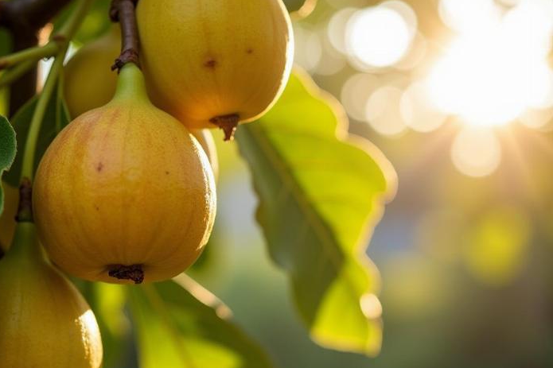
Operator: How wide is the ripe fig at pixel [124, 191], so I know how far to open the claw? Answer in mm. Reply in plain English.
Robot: Side to side, the width of the ripe fig at pixel [124, 191] is about 50 millimeters.
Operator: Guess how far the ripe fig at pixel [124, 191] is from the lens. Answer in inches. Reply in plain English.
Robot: From the viewpoint of this photo, the ripe fig at pixel [124, 191] is 14.6 inches away.
